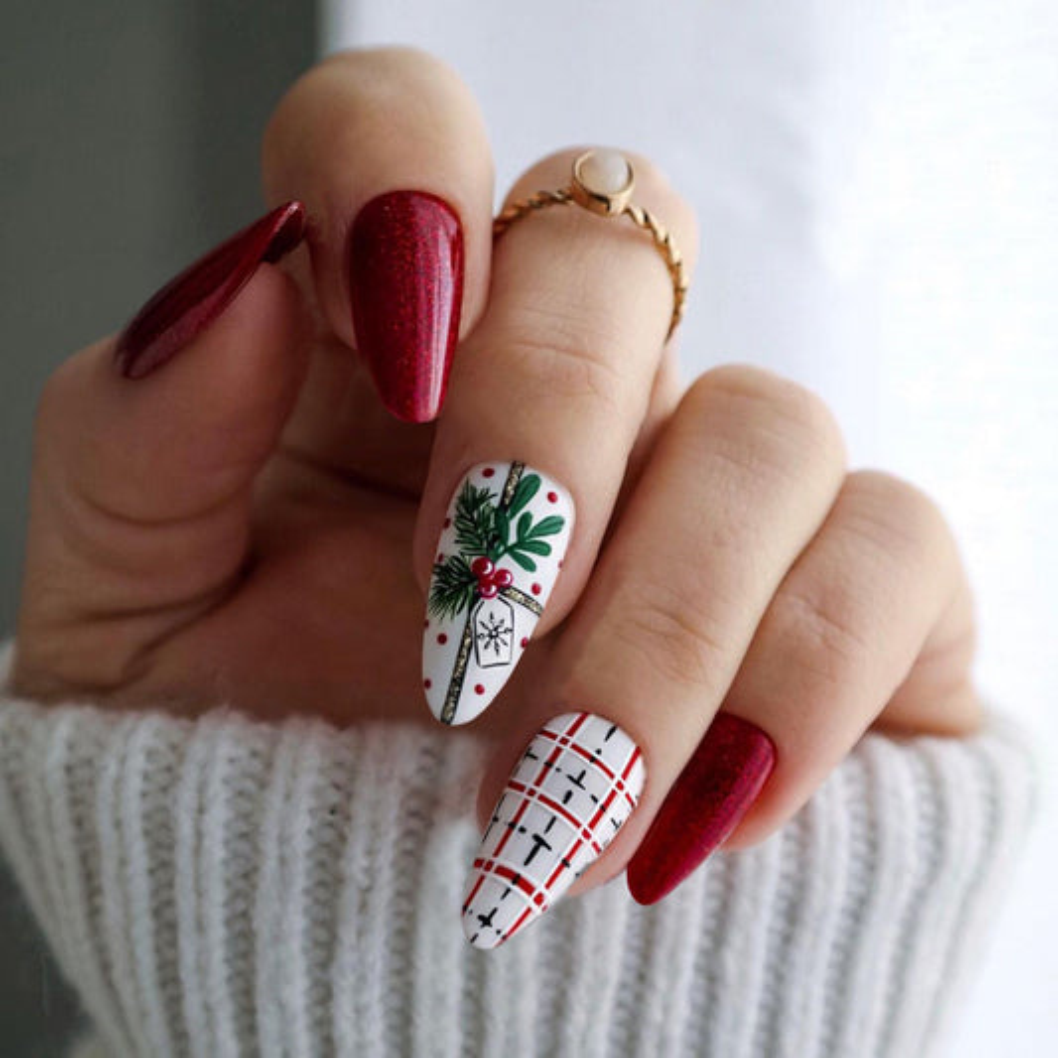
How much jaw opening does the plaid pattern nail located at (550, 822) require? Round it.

1 cm

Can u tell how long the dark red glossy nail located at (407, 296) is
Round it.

2 cm

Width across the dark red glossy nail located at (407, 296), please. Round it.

1 cm

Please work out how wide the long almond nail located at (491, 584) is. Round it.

1 cm

